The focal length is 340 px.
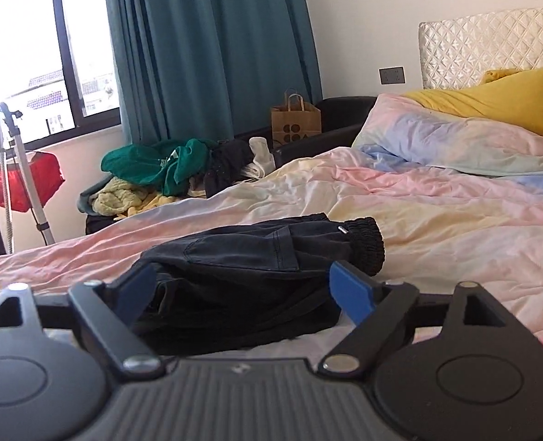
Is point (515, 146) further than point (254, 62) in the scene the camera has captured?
No

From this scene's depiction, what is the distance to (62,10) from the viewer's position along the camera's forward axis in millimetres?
1516

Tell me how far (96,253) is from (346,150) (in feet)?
2.600

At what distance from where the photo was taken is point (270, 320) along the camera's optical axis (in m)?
0.426

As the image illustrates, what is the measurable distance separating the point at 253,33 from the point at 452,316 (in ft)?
7.231

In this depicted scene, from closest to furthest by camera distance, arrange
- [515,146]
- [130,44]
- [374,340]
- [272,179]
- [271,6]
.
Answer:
[374,340] < [515,146] < [272,179] < [130,44] < [271,6]

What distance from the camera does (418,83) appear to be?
1478mm

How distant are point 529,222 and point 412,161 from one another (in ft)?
1.691

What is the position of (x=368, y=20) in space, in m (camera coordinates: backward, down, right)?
(-1.595, -1.079, 0.558)

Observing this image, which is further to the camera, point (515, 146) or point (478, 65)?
point (478, 65)

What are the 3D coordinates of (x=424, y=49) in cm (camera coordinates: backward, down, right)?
(-126.1, -72.6, 69.4)

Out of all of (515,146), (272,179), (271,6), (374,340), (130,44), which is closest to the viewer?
(374,340)

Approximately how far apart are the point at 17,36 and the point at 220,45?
53.13 inches

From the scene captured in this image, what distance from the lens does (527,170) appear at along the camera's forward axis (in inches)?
25.93

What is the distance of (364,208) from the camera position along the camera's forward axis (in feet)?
2.490

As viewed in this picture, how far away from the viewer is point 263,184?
0.973m

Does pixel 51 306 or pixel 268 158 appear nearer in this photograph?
pixel 51 306

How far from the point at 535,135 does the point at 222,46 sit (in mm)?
1746

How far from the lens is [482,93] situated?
92.9 centimetres

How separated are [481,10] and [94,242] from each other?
1581 mm

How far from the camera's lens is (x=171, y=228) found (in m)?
0.787

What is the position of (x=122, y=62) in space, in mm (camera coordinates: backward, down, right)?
(-1609, -864, -818)

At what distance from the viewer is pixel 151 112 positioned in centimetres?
179.1
